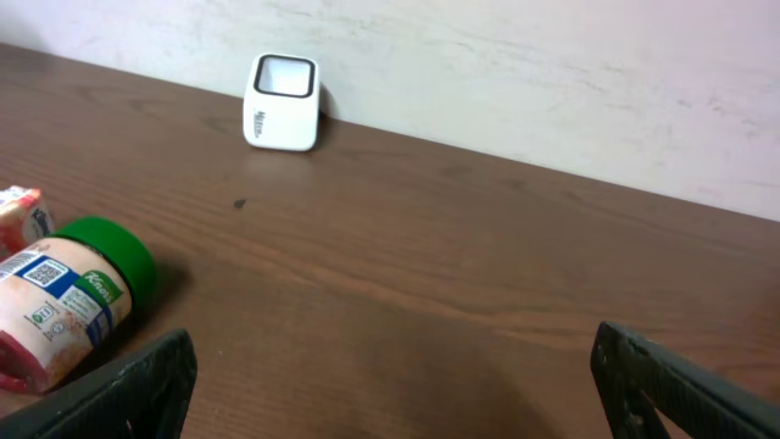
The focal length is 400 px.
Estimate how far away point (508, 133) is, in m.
0.56
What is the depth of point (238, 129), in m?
0.52
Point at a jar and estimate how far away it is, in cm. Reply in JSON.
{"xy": [77, 279], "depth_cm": 21.0}
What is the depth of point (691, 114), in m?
0.50
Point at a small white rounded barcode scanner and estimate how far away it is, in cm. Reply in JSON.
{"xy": [283, 85], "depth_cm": 49.2}
